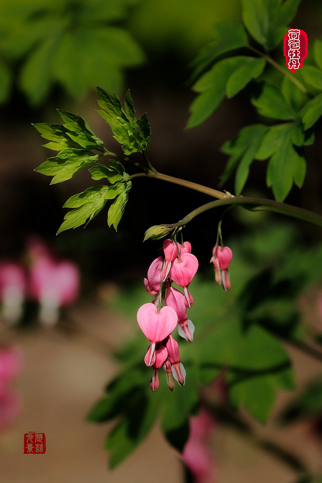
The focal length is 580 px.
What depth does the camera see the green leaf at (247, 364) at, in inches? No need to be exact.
It's about 18 inches away.
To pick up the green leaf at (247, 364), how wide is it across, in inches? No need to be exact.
Somewhere near 2 inches.
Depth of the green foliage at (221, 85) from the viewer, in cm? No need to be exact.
Roughly 39 centimetres from the viewpoint.
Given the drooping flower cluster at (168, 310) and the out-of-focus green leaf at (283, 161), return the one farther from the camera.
I think the out-of-focus green leaf.
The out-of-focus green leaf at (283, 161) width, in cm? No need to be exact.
I'd estimate 3 centimetres.
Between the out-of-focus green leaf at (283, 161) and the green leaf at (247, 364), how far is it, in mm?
About 176 millimetres, straight-line.
